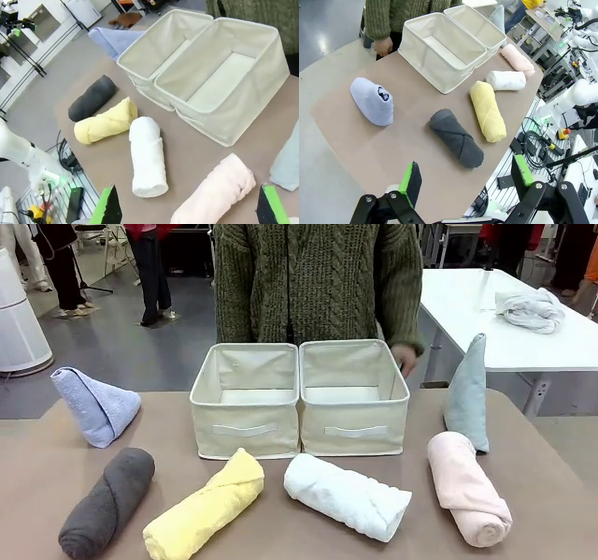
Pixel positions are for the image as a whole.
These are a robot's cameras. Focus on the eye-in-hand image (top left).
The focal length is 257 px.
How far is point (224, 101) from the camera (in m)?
0.51
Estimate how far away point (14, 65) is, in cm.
367.3
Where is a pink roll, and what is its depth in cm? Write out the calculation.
Pixel: (213, 200)
Edge pixels: (195, 191), (222, 216)
Span in pixels = √((222 − 195)² + (216 − 191)²) = 37 px
True span ≈ 7.3 cm
Depth = focal length × true span ÷ span in pixels = 257 × 7.3 ÷ 37 = 50.7 cm
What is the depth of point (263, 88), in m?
0.58
